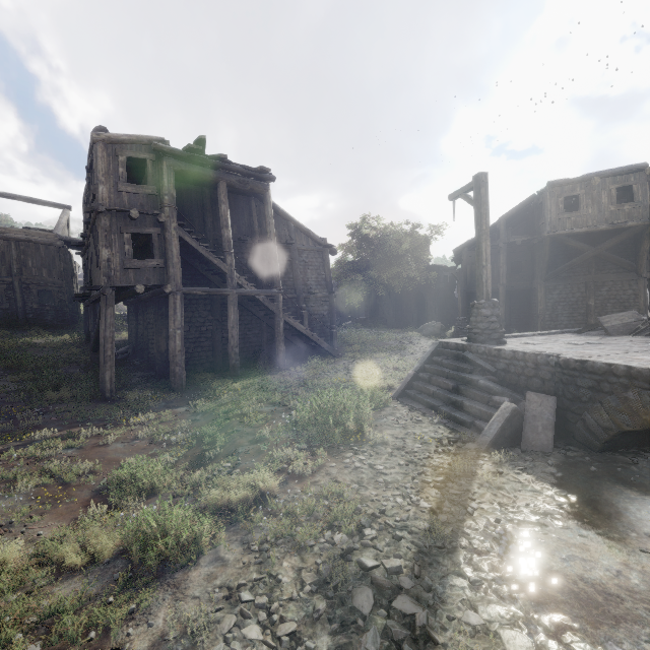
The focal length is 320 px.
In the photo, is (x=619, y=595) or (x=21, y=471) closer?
(x=619, y=595)

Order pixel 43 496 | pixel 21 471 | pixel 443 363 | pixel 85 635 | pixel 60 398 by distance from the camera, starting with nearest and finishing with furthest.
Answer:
pixel 85 635 < pixel 43 496 < pixel 21 471 < pixel 443 363 < pixel 60 398

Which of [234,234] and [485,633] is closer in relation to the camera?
[485,633]

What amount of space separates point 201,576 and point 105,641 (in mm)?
865

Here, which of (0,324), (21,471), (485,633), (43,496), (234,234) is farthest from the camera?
(0,324)

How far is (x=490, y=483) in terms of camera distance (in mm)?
4871

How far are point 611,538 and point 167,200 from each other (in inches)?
588

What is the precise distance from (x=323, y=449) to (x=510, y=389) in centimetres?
445

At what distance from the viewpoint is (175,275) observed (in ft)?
41.9

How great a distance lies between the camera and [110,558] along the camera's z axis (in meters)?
3.88

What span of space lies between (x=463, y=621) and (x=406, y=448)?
3.49 m

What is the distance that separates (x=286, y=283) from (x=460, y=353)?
1187 cm

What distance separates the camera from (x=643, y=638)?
257 cm

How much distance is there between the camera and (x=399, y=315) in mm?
37969

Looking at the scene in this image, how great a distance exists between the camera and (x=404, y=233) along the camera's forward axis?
32250 millimetres

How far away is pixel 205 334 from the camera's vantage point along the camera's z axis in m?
15.7

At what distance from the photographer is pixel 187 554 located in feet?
11.9

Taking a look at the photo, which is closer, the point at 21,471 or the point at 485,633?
the point at 485,633

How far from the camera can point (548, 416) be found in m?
6.02

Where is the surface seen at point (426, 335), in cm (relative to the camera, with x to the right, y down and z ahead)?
(767, 81, 2467)

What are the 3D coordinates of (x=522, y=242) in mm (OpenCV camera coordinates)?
(13381, -5607, 22016)

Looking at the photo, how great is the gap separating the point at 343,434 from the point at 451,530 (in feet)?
10.1

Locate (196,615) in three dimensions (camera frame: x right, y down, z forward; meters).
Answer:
(-1.17, 2.65, 2.96)
